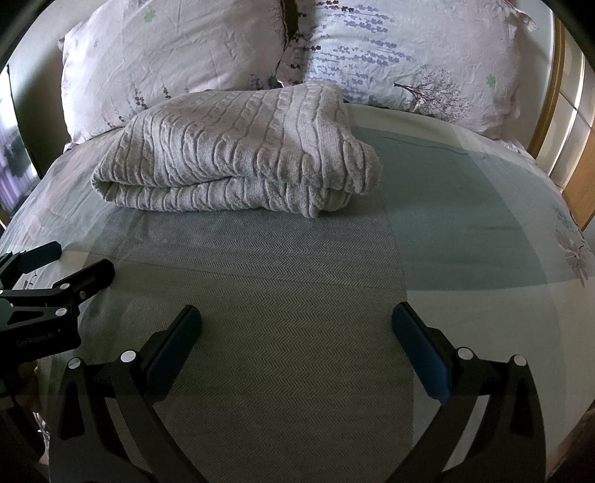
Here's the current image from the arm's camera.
I'd like the distance from the camera to the point at (x=285, y=325).
(a) 11 cm
(b) 48 cm
(c) 18 cm
(d) 29 cm
(a) 11 cm
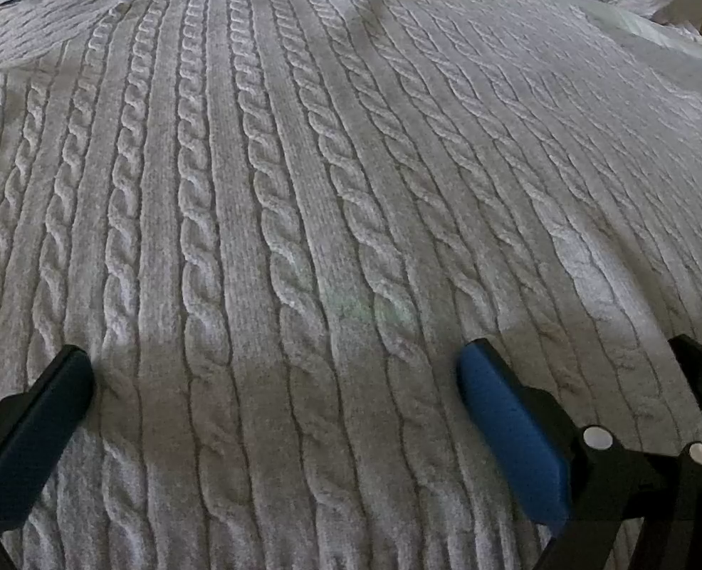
I'd like the distance from the camera to the point at (x=161, y=362).
(a) 20 cm
(b) 11 cm
(b) 11 cm
